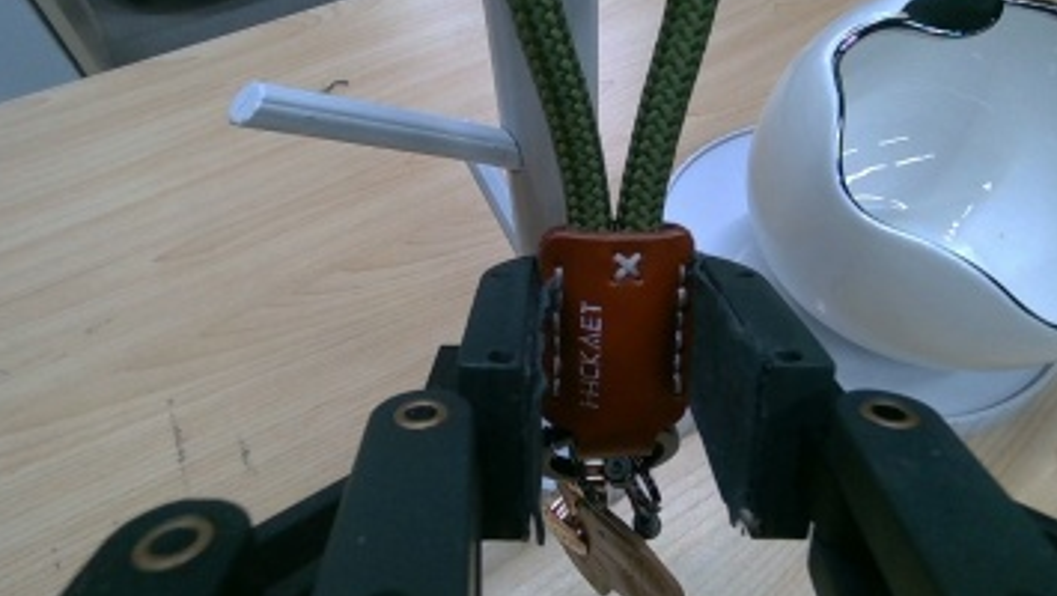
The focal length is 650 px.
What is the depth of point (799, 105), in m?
0.20
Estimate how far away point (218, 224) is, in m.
0.30
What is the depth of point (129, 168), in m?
0.33
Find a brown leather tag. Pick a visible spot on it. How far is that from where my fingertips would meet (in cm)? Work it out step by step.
Where the fingertips would meet: pixel (606, 317), depth ≈ 11.4 cm
Brown leather tag: pixel (614, 272), depth ≈ 9.1 cm
Ahead = object depth - fingertip depth = 9.1 - 11.4 = -2.3 cm
Right of the fingertips ≈ -0.1 cm
Down from the fingertips ≈ -0.8 cm
Total distance = sqrt(ahead^2 + right^2 + down^2) = sqrt((-2.3)^2 + (-0.1)^2 + (-0.8)^2) = 2.4 cm
